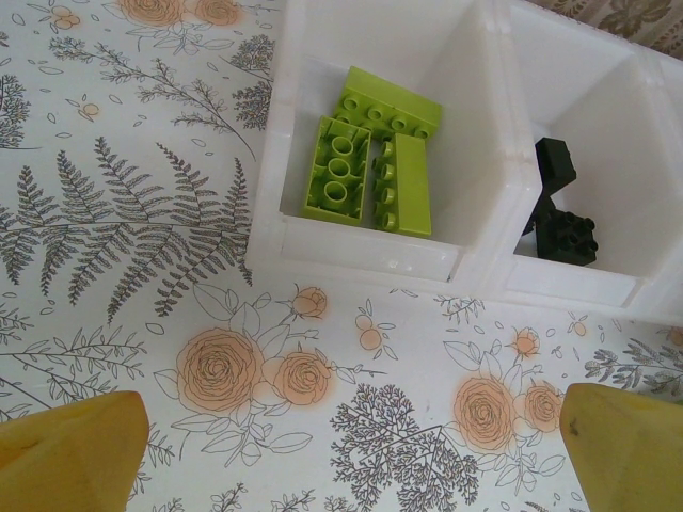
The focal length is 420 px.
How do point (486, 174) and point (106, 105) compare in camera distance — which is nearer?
point (486, 174)

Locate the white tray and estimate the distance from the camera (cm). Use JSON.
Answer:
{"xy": [362, 252], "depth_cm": 20.2}

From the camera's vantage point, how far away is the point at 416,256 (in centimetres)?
20.9

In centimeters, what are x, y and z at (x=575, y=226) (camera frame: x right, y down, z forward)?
(15.7, -2.0, 28.1)

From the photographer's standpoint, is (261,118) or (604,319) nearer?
(261,118)

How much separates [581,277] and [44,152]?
29.8 centimetres

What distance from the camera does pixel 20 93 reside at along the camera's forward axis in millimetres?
220

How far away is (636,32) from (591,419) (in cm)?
54.9

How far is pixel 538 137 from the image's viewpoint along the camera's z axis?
338 millimetres

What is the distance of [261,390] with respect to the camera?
0.663ft

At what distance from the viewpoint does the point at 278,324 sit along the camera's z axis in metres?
0.22

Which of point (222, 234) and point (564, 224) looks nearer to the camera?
point (222, 234)

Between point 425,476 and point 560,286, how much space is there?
0.13m

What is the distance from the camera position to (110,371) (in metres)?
0.18

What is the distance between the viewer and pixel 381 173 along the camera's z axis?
0.800 feet

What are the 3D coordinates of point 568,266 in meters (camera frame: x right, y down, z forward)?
(0.126, 0.005, 0.232)

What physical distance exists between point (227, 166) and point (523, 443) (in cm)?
23.2

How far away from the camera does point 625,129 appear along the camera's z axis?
0.28m
